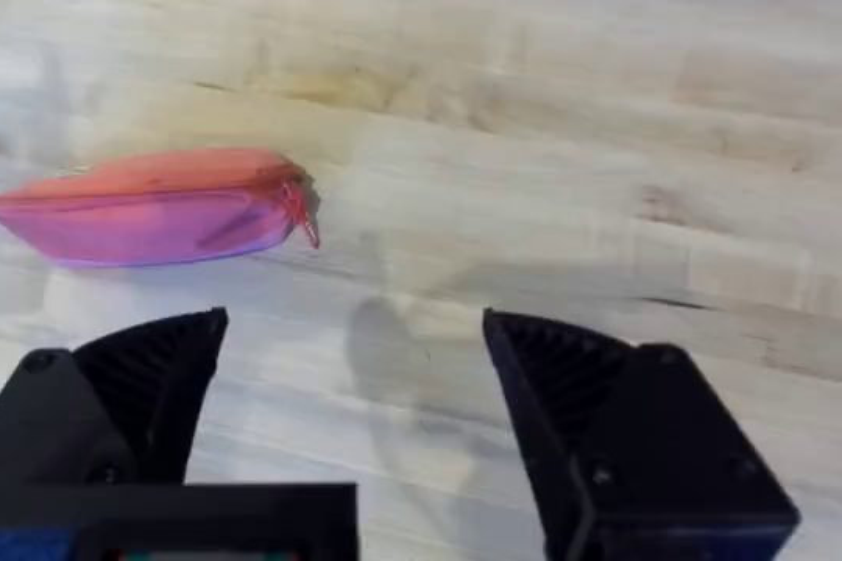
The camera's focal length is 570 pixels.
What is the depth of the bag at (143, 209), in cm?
41.6
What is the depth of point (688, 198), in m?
0.429
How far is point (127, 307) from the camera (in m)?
0.480
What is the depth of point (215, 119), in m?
0.475
